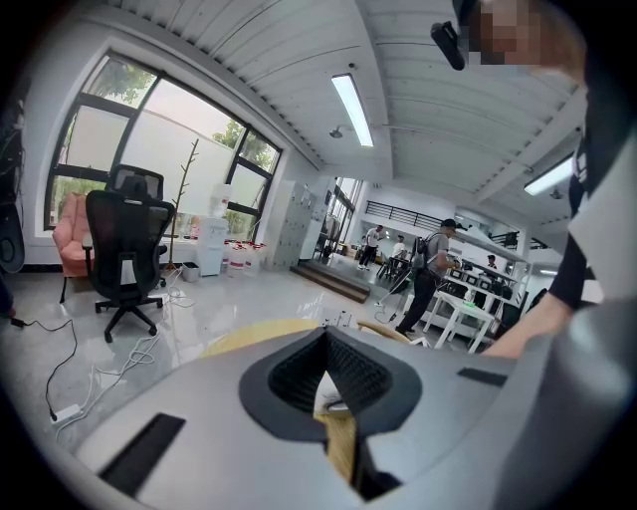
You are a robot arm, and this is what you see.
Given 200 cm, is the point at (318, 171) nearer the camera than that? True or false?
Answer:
False.
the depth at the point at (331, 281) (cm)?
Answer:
322.2 cm.
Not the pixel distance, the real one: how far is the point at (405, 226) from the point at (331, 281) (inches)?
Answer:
125.0 in.
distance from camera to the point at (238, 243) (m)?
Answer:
2.371 m.
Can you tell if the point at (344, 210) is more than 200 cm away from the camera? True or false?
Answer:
True.
